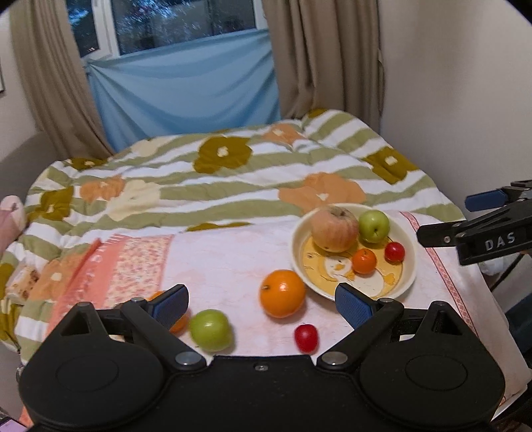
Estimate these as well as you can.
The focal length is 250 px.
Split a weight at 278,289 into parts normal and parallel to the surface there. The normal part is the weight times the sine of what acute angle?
67 deg.

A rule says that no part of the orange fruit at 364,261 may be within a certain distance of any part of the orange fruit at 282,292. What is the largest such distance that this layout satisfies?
9 cm.

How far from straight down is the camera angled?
50 deg.

